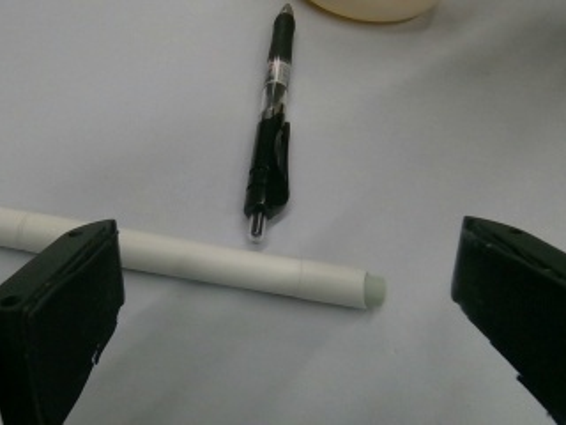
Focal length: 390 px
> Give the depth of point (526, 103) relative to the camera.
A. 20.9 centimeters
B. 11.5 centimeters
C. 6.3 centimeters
A. 20.9 centimeters
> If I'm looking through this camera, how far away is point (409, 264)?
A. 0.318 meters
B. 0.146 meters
B. 0.146 meters
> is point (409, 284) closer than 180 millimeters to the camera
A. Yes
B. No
A. Yes
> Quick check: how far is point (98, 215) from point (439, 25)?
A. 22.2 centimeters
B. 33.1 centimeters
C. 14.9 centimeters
A. 22.2 centimeters
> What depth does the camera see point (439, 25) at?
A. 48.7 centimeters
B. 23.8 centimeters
B. 23.8 centimeters
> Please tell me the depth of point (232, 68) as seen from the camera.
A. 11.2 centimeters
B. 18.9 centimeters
B. 18.9 centimeters
